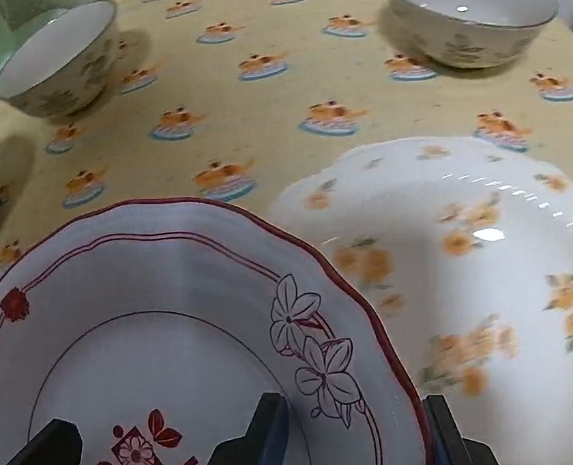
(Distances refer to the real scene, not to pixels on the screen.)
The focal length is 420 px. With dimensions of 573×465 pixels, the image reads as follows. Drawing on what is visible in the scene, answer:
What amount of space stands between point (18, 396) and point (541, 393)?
222 mm

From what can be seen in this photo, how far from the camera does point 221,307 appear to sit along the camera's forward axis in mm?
132

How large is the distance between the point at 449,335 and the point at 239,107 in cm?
21.1

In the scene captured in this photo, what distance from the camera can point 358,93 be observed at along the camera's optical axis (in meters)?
0.283

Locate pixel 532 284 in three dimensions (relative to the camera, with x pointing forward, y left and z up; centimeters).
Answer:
(17.8, -11.8, -2.2)

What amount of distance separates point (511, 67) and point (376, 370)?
0.291 metres

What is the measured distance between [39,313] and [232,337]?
0.075 meters

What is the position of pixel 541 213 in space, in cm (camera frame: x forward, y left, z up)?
(17.7, -12.2, 1.3)

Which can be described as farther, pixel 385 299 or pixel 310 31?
pixel 310 31

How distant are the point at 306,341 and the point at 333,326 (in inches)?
0.40

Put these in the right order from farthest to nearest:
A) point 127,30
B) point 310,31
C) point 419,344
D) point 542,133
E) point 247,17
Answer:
point 127,30
point 247,17
point 310,31
point 542,133
point 419,344

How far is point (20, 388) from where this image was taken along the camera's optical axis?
13.0 centimetres

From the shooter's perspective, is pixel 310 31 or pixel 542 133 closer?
pixel 542 133

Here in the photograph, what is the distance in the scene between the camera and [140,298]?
13.9 cm

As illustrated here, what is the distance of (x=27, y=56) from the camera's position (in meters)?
0.316

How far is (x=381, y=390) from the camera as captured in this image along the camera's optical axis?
0.095m

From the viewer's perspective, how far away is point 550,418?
14.4cm

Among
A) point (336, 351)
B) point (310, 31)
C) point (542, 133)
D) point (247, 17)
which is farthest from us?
point (247, 17)

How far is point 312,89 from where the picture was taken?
29.2cm

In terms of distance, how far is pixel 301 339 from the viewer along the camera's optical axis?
115mm

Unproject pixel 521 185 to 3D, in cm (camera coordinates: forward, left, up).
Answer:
(18.2, -11.3, 2.7)

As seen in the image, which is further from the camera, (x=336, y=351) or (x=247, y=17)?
(x=247, y=17)

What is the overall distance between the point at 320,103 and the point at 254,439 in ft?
0.783
